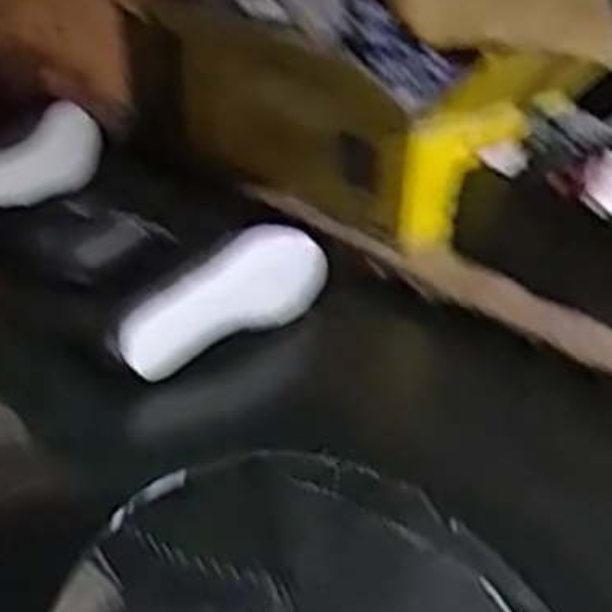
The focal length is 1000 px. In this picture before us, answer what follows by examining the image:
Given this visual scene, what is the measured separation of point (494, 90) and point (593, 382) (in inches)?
12.03

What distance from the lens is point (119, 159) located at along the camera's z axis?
1.322m

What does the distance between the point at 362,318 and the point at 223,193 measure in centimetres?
29.4

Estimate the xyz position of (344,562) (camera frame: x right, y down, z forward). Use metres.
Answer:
(0.012, 0.080, 0.308)

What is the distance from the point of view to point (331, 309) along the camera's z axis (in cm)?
107.9

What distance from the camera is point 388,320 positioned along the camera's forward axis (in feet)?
3.482

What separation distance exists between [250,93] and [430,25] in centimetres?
26.3

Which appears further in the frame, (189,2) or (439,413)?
(189,2)

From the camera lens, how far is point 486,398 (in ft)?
3.194

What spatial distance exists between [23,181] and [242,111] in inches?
11.49

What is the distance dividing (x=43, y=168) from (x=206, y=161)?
22.9 cm

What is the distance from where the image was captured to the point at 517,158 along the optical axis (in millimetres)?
1057

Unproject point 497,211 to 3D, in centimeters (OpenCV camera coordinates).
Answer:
(19.4, -9.5, 107.1)

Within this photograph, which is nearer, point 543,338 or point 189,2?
point 543,338

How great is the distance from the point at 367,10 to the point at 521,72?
0.523 feet

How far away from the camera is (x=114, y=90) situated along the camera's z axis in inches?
52.24

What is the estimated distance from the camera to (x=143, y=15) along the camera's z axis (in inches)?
50.70

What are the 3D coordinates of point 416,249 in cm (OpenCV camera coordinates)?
(11.4, -5.9, 108.7)

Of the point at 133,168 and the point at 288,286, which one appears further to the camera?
the point at 133,168

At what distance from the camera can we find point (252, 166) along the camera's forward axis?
133.3 centimetres

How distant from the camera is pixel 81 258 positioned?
98.0 centimetres
